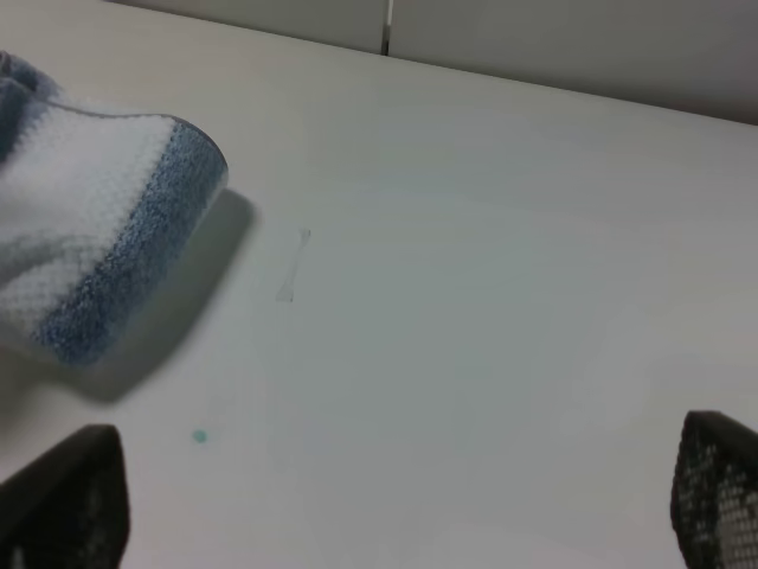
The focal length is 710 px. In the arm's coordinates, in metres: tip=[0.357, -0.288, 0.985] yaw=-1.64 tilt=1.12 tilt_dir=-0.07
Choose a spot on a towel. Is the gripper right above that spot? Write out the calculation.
Towel: at (107, 189)
Where the gripper would land: below the picture
Error right in the picture ≈ -0.160 m
Error up in the picture ≈ 0.270 m
Picture right, in the arm's axes = (cos(yaw), sin(yaw)) = (cos(-1.64), sin(-1.64)) = (-0.069, -0.998)
Picture up, in the arm's axes = (-sin(yaw), cos(yaw)) = (0.998, -0.069)
Move = error right × picture right + error up × picture up = -0.160 × (-0.069, -0.998) + 0.270 × (0.998, -0.069) = (0.281, 0.141) m
Target = tip + move = (0.357, -0.288) + (0.281, 0.141) = (0.638, -0.147) m
Distance to move = √(0.281² + 0.141²) = 0.314 m
Lined up (within 0.02 m)? 0.314 ≥ 0.02, so no
